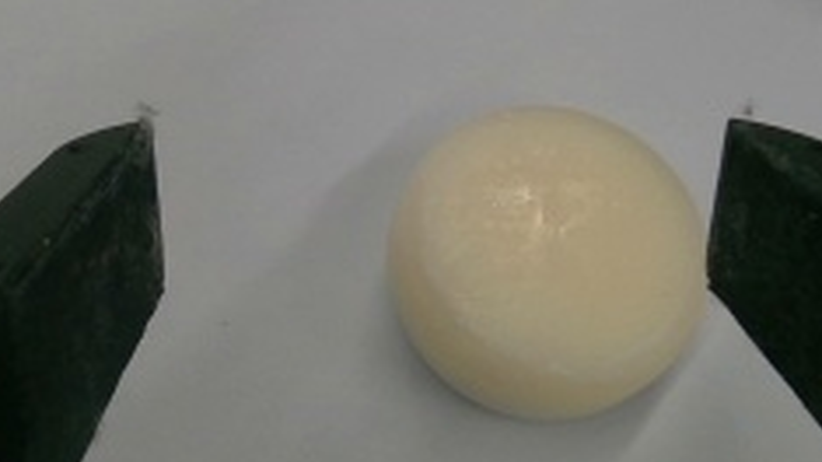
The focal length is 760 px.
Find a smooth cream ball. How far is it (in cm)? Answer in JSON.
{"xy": [543, 239], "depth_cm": 15.5}
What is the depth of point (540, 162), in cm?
16.5
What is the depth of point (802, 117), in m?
0.214
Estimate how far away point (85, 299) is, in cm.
7.7
